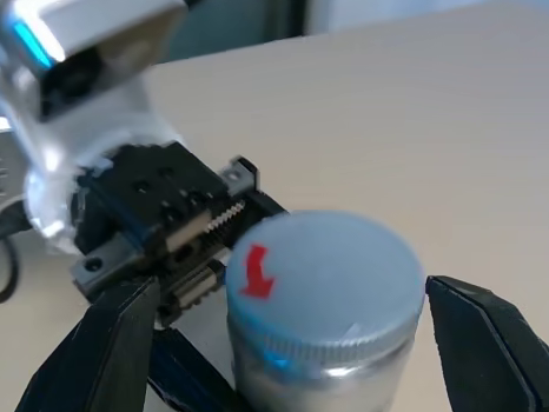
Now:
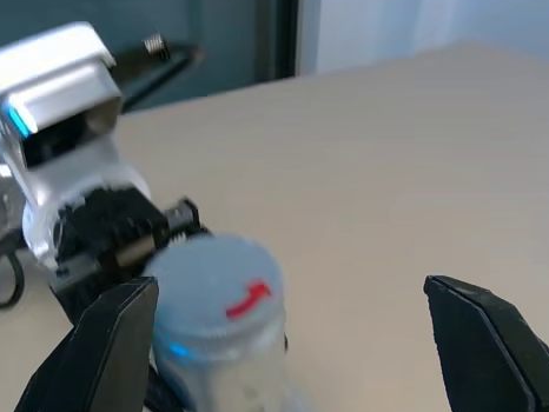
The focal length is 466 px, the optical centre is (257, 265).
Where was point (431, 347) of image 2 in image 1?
hidden
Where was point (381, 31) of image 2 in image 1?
out of view
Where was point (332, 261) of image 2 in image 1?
hidden
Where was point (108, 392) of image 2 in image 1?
on the gripper
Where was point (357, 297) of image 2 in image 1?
hidden
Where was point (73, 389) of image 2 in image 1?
on the gripper
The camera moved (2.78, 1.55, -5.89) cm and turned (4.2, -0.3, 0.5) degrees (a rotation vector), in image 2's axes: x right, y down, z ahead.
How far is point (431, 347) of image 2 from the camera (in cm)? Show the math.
Match in image 1: hidden, so can't triangulate
Depth by eye ≈ 38.9 cm
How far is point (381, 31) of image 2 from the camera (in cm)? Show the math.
Match in image 1: out of view, so can't triangulate
Depth by eye ≈ 158.9 cm
